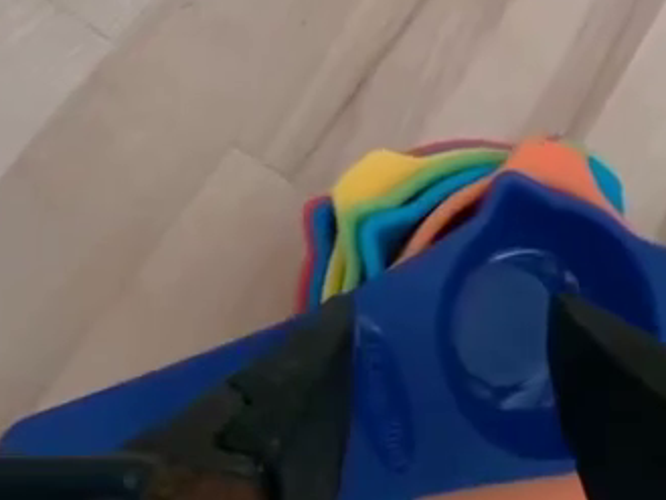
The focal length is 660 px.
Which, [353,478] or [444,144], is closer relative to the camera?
[353,478]

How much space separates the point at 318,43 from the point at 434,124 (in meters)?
0.046

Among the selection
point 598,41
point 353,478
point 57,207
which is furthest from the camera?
point 598,41

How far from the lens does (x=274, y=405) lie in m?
0.069

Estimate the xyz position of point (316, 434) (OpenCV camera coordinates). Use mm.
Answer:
(-2, 21, 77)

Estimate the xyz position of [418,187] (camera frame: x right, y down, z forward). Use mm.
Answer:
(18, -13, 138)

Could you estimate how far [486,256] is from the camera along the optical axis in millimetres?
133

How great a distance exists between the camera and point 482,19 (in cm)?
22.0

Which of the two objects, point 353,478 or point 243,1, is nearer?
point 353,478

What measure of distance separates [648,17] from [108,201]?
199 millimetres

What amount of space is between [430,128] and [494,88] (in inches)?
1.11

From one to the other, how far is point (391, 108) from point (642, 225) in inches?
3.75

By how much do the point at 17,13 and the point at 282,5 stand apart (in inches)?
3.15

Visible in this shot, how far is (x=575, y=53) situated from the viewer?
0.222 m

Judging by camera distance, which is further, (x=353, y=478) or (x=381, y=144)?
(x=381, y=144)

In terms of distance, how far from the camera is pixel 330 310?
0.320 feet

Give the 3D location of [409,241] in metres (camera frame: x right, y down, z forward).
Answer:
(0.016, -0.002, 0.133)

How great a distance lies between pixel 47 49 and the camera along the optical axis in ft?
0.655

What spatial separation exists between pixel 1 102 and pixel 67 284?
0.189 ft

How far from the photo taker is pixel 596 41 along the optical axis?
224mm

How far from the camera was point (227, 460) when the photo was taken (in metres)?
0.058

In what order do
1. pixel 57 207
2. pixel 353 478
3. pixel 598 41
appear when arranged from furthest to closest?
pixel 598 41 → pixel 57 207 → pixel 353 478

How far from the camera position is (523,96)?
0.713 ft
